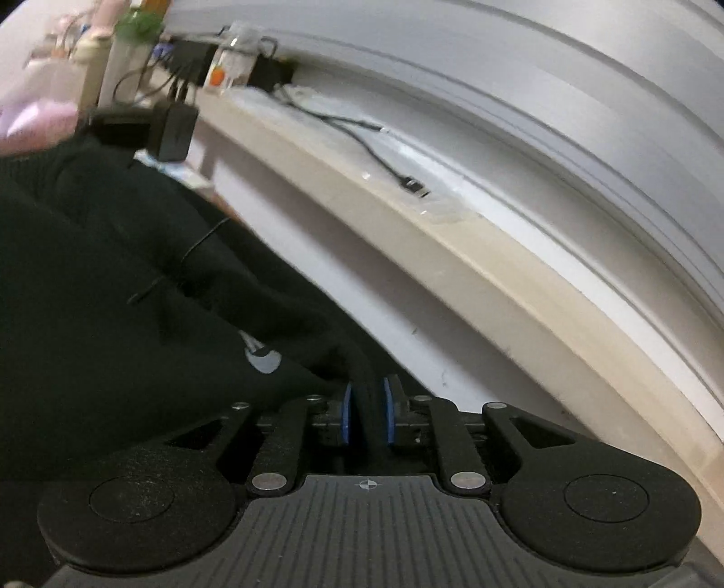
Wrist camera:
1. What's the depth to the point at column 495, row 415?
0.082 meters
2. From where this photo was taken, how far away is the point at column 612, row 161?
0.191 meters
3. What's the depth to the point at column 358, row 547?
0.042 meters
